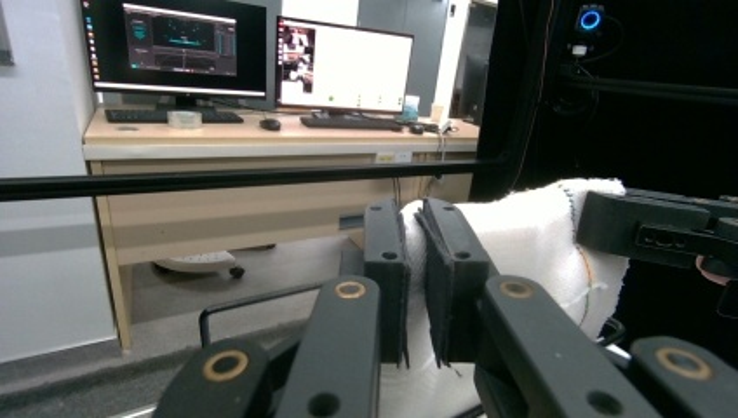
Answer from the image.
The spot at 169,157 has a depth from the camera of 110.9 cm.
The spot at 84,317 has a depth from the camera of 116.9 cm.
The spot at 585,128 has a depth from the camera of 135.4 cm.
The spot at 570,68 has a depth from the camera of 131.6 cm.
The spot at 648,93 has a depth from the camera of 111.3 cm.
